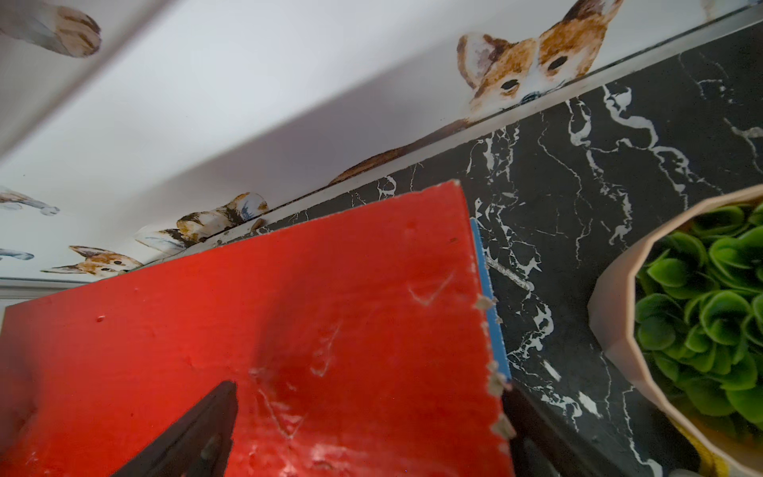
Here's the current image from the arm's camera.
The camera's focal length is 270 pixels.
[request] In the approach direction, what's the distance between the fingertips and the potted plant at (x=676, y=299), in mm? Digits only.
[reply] 66
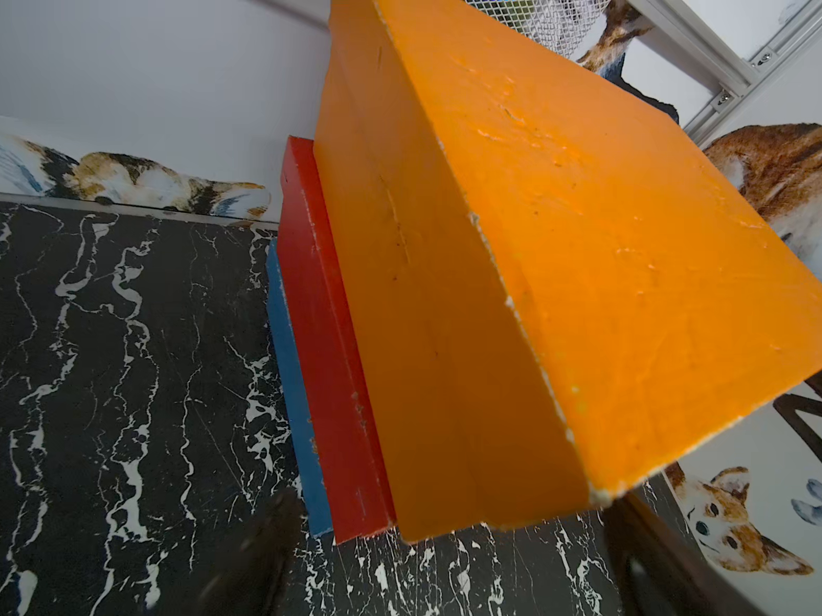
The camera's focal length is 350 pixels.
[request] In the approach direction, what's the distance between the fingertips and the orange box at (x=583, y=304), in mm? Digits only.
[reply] 29
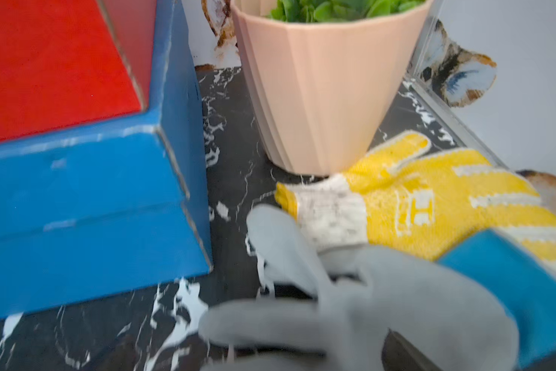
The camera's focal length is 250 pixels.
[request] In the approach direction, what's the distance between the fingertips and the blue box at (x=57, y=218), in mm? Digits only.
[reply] 38
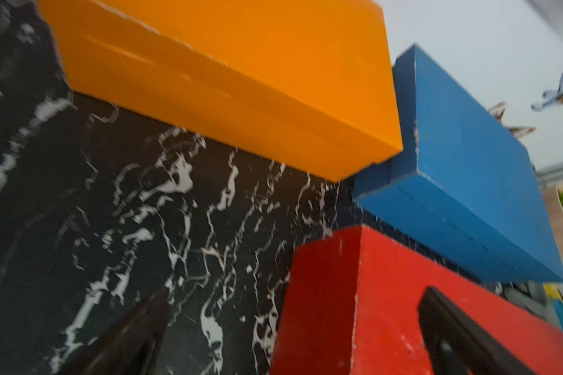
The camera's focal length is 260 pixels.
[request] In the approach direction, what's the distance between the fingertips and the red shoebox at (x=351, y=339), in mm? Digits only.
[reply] 42
